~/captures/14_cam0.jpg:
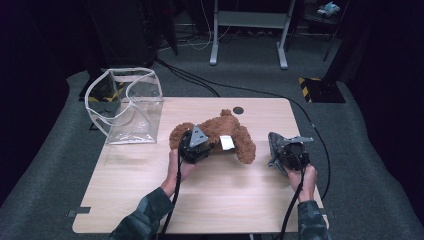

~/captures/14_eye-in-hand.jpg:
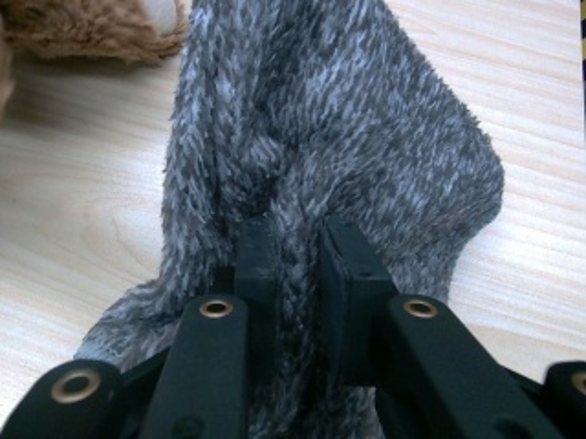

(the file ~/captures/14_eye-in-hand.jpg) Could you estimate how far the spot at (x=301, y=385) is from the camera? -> About 3.7 inches.
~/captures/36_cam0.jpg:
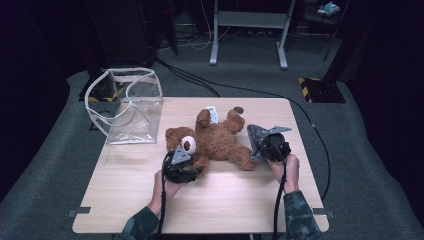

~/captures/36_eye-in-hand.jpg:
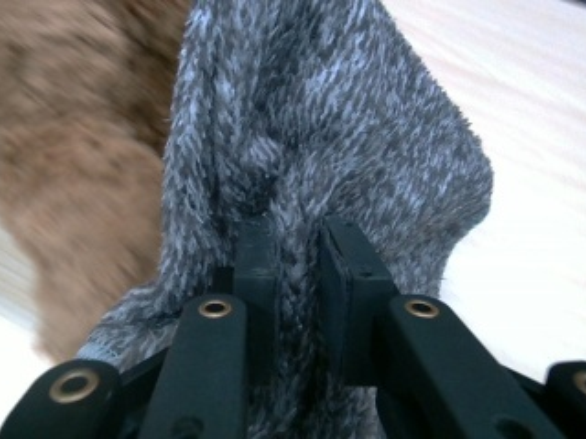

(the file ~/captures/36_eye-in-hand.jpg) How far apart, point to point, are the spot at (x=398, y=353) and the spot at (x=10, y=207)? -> About 6.1 inches.
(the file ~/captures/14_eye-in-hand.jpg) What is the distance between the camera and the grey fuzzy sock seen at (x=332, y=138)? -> About 4.5 inches.
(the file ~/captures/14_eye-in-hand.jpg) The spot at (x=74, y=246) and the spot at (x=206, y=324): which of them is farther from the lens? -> The spot at (x=74, y=246).
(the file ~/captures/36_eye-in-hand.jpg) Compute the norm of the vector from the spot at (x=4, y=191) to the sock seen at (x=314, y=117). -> About 5.1 inches.
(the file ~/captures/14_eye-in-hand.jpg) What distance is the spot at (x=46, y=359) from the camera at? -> About 5.8 inches.
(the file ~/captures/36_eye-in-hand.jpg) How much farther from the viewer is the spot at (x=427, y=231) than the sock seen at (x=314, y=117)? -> About 1.2 inches.
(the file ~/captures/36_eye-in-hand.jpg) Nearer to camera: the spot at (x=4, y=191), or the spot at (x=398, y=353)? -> The spot at (x=398, y=353).
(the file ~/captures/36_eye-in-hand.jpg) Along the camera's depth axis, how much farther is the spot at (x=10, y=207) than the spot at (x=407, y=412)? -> About 3.2 inches.
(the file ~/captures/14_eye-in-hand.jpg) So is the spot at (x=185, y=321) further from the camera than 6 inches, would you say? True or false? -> False.
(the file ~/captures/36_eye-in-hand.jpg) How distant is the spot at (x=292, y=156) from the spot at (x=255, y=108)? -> About 0.7 inches.
